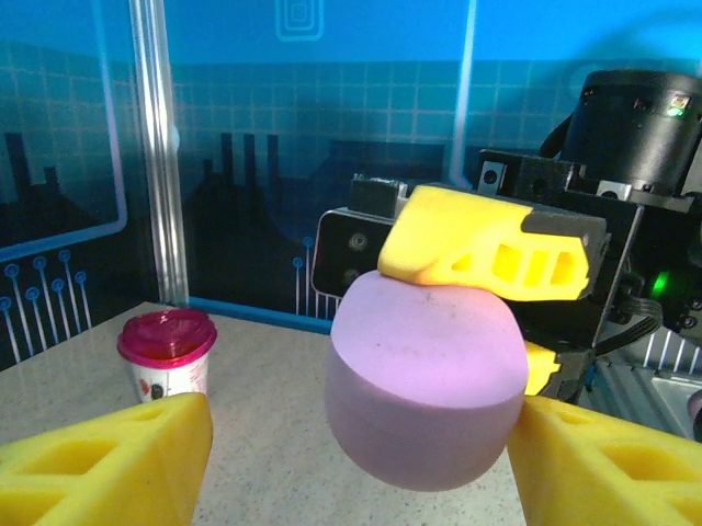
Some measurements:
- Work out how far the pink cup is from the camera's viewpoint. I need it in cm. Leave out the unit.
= 40.1
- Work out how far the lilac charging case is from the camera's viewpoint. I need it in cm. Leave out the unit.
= 7.7
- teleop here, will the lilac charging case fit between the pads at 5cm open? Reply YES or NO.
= YES
